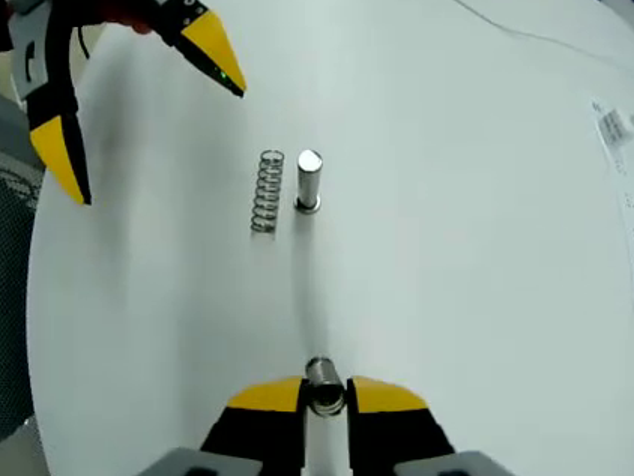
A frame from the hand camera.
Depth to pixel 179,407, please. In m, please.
0.16 m.
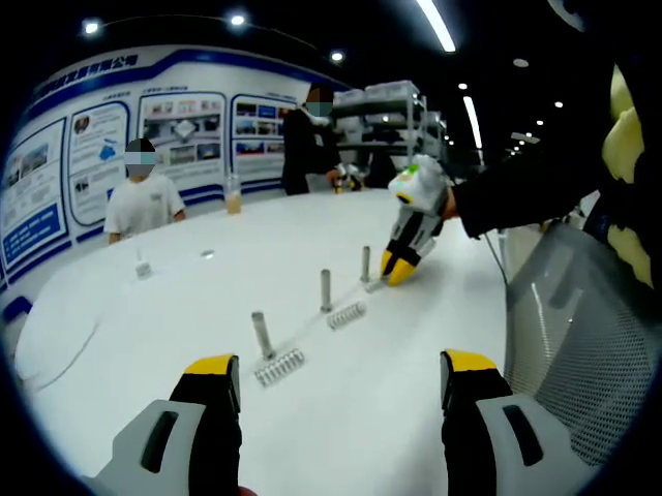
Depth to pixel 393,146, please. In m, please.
2.23 m.
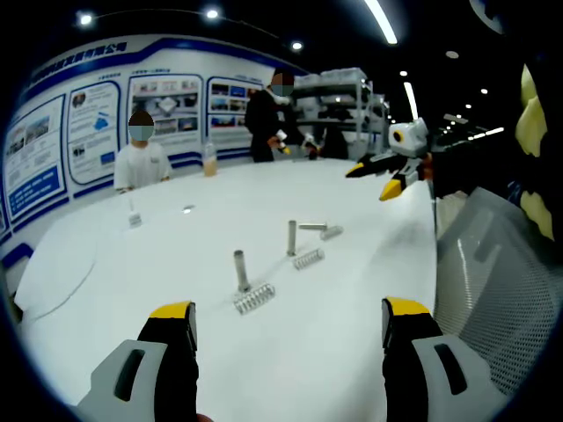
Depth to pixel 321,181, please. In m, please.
0.80 m.
